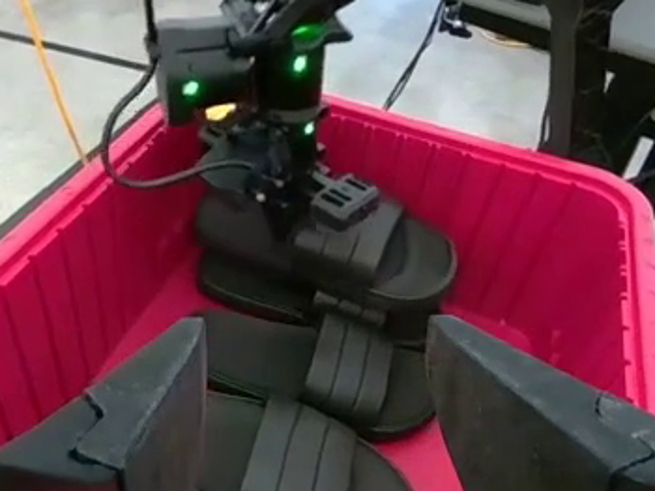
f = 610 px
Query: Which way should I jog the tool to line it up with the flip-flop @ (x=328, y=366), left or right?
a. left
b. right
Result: b.
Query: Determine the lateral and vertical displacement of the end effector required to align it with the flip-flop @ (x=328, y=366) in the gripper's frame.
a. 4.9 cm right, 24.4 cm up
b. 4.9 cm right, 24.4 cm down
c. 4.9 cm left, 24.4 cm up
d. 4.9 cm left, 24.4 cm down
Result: b.
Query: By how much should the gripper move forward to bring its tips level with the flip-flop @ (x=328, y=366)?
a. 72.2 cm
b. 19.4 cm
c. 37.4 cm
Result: c.
